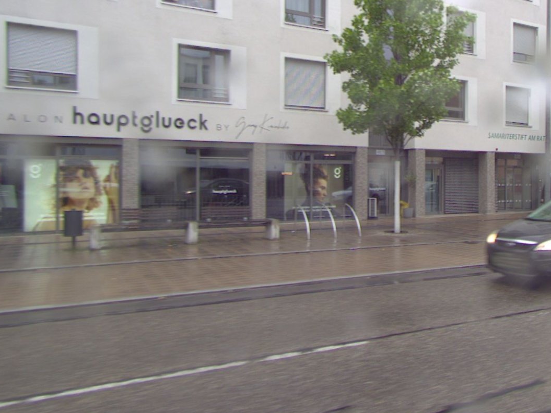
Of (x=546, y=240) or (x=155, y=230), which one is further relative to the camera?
(x=155, y=230)

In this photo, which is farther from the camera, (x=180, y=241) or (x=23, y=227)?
(x=23, y=227)

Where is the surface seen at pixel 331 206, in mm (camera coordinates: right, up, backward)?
(2312, -11, -20789)

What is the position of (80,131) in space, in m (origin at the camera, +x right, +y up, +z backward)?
(-5.82, 2.21, -16.83)

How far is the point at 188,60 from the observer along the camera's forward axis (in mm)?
18031

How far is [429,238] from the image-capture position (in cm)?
1361

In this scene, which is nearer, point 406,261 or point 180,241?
point 406,261

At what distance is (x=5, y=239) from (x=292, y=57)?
10.7 meters

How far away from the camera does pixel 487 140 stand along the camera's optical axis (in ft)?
74.5

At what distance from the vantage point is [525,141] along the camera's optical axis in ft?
77.4

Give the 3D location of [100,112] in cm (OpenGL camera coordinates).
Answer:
(-531, 283, -1700)

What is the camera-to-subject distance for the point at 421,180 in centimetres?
2144

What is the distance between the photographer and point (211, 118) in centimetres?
1815

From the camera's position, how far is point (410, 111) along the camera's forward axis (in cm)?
1481

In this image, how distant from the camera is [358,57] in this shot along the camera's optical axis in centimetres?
1420

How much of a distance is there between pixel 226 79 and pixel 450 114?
10.3 m

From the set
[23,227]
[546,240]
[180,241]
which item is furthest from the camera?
[23,227]

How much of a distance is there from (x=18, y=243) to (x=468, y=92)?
59.0 ft

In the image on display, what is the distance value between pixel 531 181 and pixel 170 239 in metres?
19.6

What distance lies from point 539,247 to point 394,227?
8683 mm

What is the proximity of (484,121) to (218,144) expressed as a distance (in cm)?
1242

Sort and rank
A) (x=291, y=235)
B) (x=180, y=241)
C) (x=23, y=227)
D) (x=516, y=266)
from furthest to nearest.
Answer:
1. (x=23, y=227)
2. (x=291, y=235)
3. (x=180, y=241)
4. (x=516, y=266)

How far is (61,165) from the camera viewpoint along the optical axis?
1699cm
